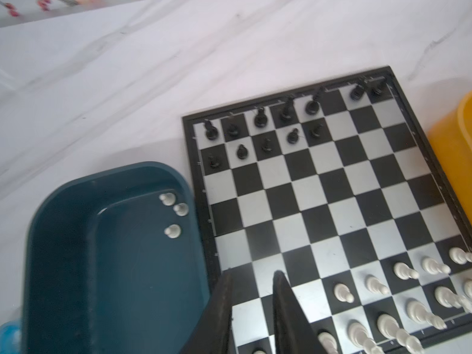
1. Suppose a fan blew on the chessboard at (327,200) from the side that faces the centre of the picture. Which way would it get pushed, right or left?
right
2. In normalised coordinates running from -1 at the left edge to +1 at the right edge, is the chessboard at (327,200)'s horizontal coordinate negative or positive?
positive
